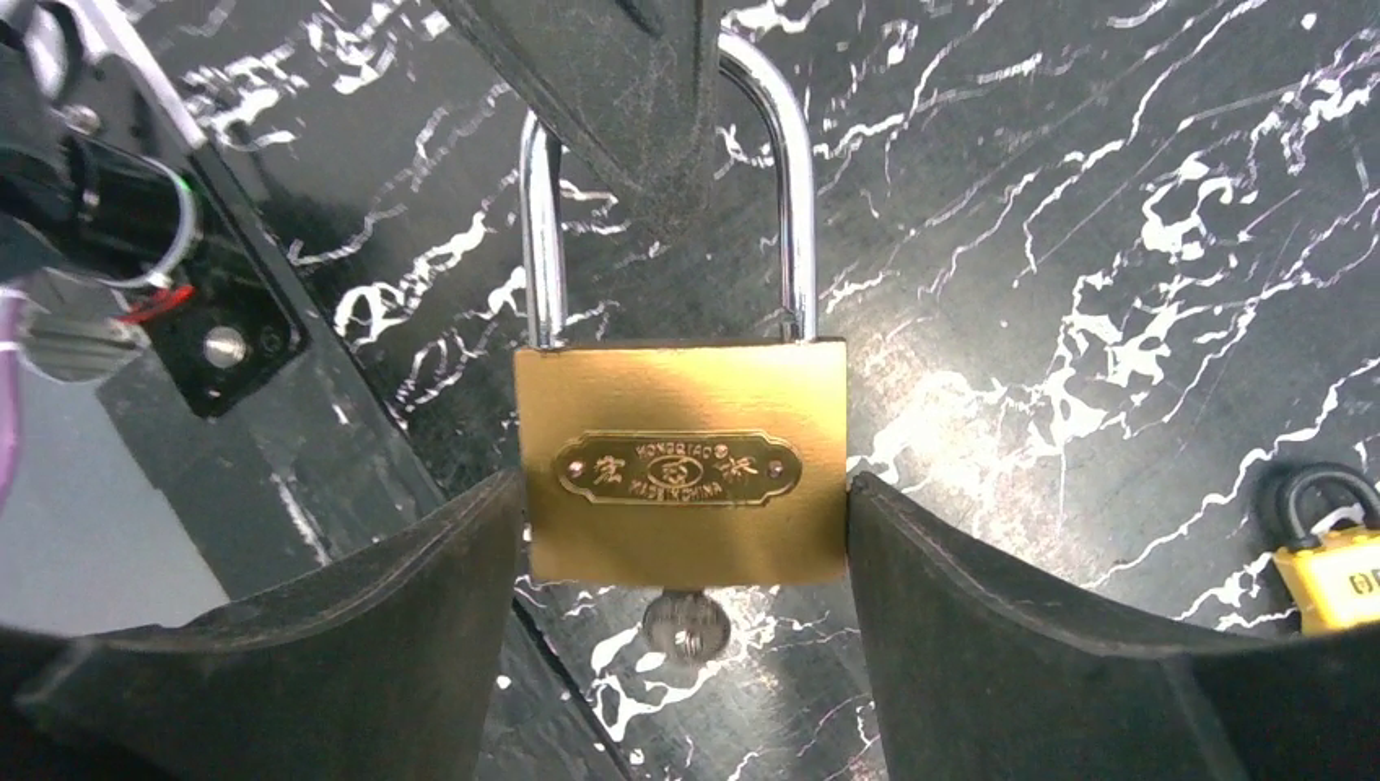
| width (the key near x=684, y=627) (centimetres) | 1.9 |
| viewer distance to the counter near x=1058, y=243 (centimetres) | 29.3 |
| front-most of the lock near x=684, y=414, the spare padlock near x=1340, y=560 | lock |
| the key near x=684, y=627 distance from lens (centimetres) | 14.9 |
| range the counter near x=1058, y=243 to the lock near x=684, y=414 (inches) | 9.0 |
